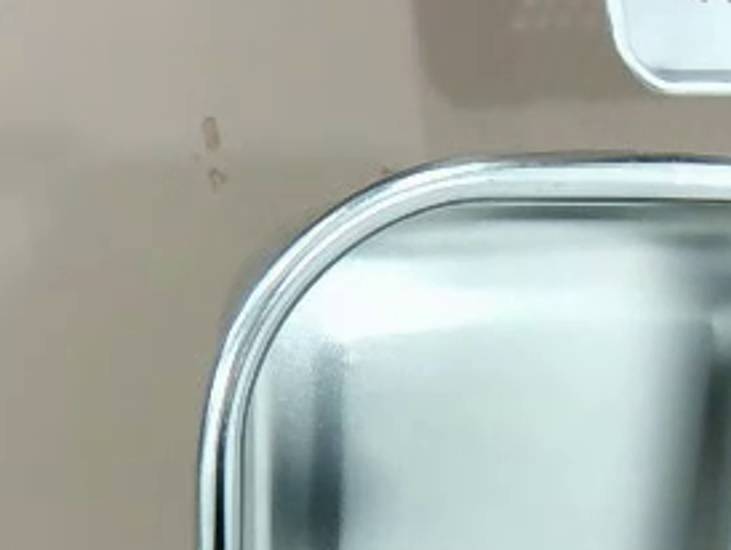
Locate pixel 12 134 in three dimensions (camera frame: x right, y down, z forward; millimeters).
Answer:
(-107, -45, 281)

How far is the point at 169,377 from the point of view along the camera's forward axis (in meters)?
0.293

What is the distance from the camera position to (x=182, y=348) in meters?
0.293

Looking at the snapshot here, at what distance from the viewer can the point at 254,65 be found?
0.295 metres

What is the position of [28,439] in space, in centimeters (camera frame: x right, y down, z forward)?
(-10.5, 5.0, 28.5)

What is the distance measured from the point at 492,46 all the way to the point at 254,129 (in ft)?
0.268

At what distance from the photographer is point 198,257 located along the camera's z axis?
0.293 m

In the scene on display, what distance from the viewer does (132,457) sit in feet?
0.956

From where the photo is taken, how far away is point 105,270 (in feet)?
0.945

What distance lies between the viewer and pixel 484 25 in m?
0.308

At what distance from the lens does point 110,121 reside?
0.287 m

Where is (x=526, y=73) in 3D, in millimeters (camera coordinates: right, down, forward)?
(53, -66, 311)

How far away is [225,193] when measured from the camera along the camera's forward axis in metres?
0.294
